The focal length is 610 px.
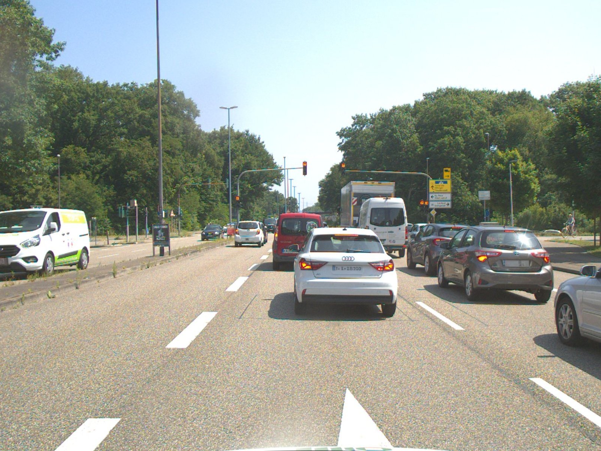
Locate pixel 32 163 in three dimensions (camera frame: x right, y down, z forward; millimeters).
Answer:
(-17821, -3923, 40687)

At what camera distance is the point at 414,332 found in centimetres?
855

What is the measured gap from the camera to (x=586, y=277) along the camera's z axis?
7.75m

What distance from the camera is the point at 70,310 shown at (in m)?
10.5

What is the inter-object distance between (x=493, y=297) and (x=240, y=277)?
6853mm

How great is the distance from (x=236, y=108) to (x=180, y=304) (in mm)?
39748

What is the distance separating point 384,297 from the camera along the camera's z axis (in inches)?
380

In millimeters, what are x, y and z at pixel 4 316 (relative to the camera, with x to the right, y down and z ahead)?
(-4612, 1351, 9553)

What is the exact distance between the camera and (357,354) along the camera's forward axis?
23.3 ft

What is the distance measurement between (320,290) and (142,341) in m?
3.01

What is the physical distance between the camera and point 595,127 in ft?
87.7

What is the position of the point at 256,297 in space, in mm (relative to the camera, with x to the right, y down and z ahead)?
(-890, 1387, 12371)

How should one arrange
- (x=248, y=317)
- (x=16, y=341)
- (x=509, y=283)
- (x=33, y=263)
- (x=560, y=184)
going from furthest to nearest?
(x=560, y=184) → (x=33, y=263) → (x=509, y=283) → (x=248, y=317) → (x=16, y=341)

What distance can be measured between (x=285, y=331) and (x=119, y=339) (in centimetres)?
226

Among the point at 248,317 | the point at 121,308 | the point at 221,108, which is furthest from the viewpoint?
the point at 221,108

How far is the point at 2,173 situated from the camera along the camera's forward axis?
135 ft

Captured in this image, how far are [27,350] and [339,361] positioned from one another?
365 cm

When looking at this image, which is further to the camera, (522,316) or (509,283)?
(509,283)

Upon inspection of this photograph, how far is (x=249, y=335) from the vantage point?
26.9 feet

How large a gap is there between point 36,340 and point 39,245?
36.2ft

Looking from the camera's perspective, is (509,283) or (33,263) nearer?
(509,283)

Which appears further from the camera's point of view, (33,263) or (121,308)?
(33,263)

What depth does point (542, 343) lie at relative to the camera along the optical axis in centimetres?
788
